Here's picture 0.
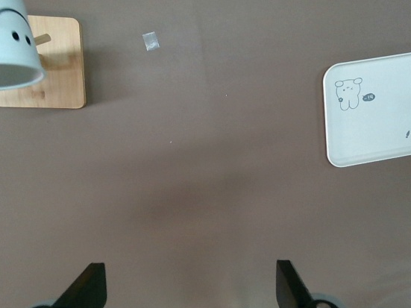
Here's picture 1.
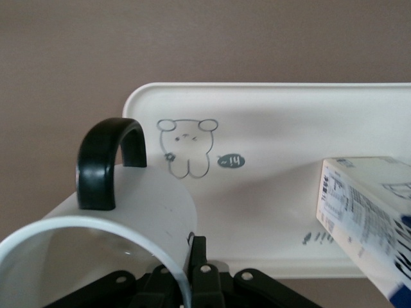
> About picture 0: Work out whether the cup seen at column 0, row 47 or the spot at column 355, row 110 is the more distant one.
the spot at column 355, row 110
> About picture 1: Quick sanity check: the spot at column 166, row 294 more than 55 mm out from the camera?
yes
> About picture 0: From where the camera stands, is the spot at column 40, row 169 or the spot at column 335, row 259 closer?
the spot at column 40, row 169
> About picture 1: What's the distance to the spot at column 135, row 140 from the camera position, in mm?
148 mm
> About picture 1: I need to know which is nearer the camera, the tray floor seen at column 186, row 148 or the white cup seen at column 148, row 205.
the white cup
